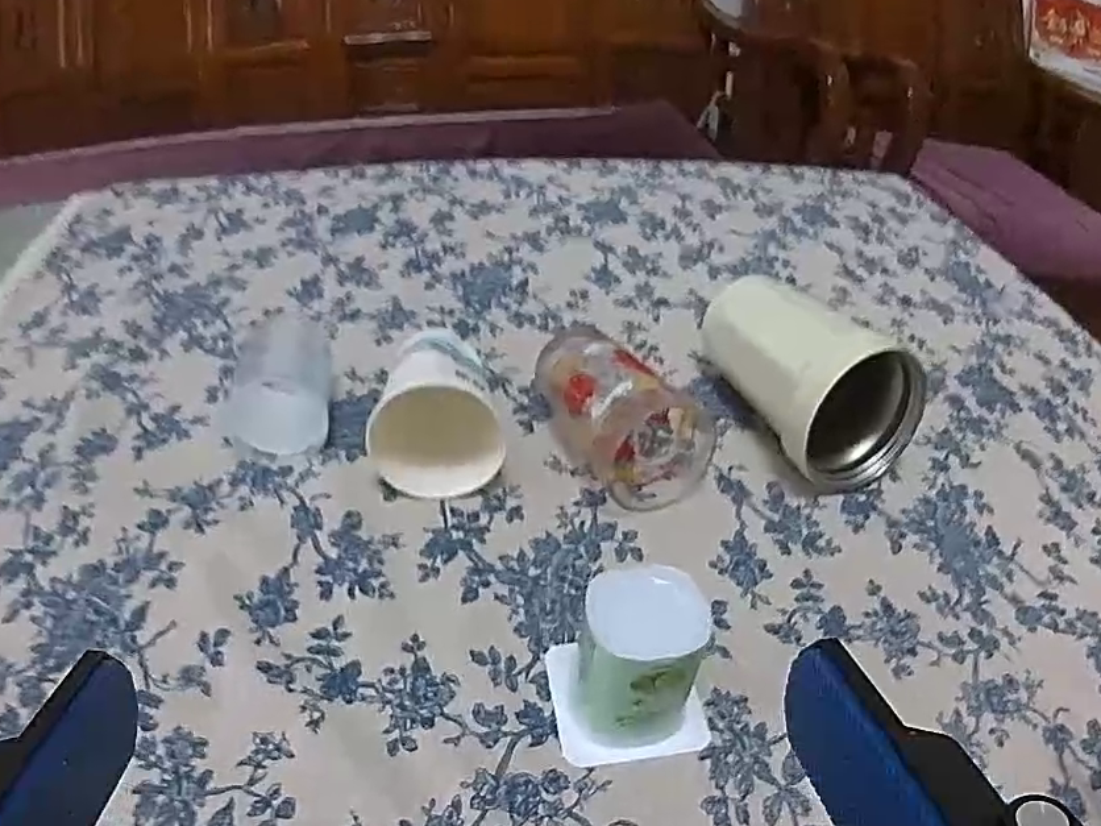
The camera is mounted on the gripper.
<question>What depth would a depth sensor at the camera report for the green cup at pixel (644, 621)? Give it in m. A rough figure will do.</question>
<answer>0.29</answer>
<question>How wide is the green cup at pixel (644, 621) from the gripper's point of view? Give it in m. A rough figure will do.</question>
<answer>0.05</answer>
